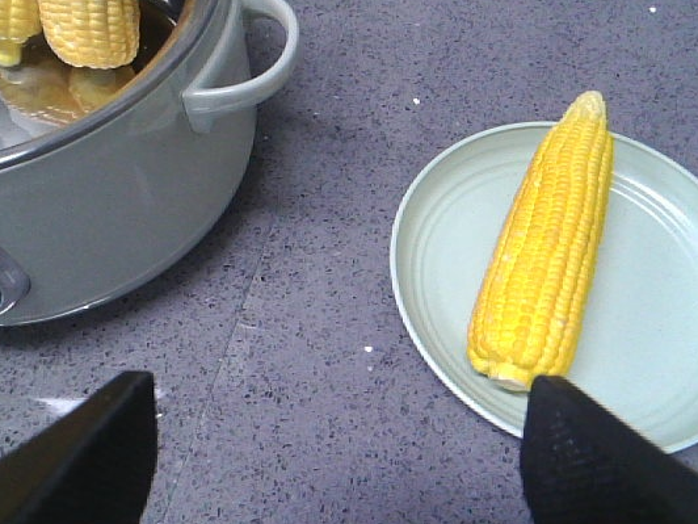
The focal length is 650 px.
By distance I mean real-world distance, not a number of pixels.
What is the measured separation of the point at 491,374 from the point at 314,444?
0.306 feet

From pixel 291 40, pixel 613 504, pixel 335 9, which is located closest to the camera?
pixel 613 504

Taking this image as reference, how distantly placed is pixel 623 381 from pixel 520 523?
0.09 metres

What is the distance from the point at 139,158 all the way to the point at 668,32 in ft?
1.33

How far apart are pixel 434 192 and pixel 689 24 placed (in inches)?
10.57

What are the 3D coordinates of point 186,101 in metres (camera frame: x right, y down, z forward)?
(-0.067, -0.067, 0.271)

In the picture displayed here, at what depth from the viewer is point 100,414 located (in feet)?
0.32

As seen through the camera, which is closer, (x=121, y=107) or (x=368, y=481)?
(x=121, y=107)

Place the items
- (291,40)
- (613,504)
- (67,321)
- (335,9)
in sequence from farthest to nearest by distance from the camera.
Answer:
(335,9) > (67,321) > (291,40) > (613,504)

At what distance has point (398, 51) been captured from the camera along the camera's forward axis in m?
0.46

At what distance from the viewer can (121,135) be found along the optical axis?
0.26 meters

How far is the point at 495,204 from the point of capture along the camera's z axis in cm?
38.6

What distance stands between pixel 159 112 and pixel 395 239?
5.60 inches

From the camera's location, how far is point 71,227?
27.2cm

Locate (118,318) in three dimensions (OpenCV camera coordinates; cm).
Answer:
(-12.4, 3.0, 35.2)

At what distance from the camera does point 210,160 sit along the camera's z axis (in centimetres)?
31.6

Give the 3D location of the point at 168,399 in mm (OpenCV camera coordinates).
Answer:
(-91, 70, 332)

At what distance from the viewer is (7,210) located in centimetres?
25.0

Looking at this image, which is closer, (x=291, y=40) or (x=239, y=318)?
(x=291, y=40)

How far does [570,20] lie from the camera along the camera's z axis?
1.590 feet

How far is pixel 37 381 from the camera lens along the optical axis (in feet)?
1.09

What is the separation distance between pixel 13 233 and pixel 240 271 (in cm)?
13.2

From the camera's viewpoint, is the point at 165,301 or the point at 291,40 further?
the point at 165,301
